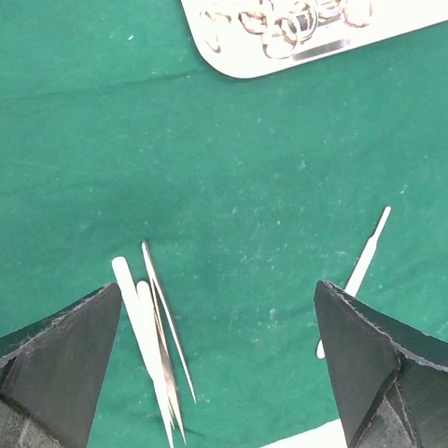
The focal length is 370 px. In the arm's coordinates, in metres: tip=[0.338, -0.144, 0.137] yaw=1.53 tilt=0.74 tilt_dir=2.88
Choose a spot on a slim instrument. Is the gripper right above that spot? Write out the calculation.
Slim instrument: pixel (365, 262)
Spot straight below the gripper: (192, 240)
Error right in the picture: about 0.140 m
Error up in the picture: about -0.023 m
Picture right, in the arm's axes = (cos(yaw), sin(yaw)) = (cos(1.53), sin(1.53)) = (0.041, 0.999)
Picture up, in the arm's axes = (-sin(yaw), cos(yaw)) = (-0.999, 0.041)
Move = error right * picture right + error up * picture up = 0.140 * (0.041, 0.999) + (-0.023) * (-0.999, 0.041) = (0.029, 0.139) m
Goal = tip + move = (0.338, -0.144) + (0.029, 0.139) = (0.367, -0.005) m
Length of the move = sqrt(0.029^2 + 0.139^2) = 0.142 m
Lined up (within 0.02 m)? 0.142 >= 0.02, so no
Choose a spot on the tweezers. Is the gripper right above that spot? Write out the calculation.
Tweezers: pixel (166, 362)
Spot straight below the gripper: (192, 240)
Error right in the picture: about -0.021 m
Error up in the picture: about -0.091 m
Picture right, in the arm's axes = (cos(yaw), sin(yaw)) = (cos(1.53), sin(1.53)) = (0.041, 0.999)
Picture up, in the arm's axes = (-sin(yaw), cos(yaw)) = (-0.999, 0.041)
Move = error right * picture right + error up * picture up = -0.021 * (0.041, 0.999) + (-0.091) * (-0.999, 0.041) = (0.090, -0.025) m
Goal = tip + move = (0.338, -0.144) + (0.090, -0.025) = (0.428, -0.169) m
Length of the move = sqrt(0.090^2 + (-0.025)^2) = 0.093 m
Lined up (within 0.02 m)? 0.093 >= 0.02, so no
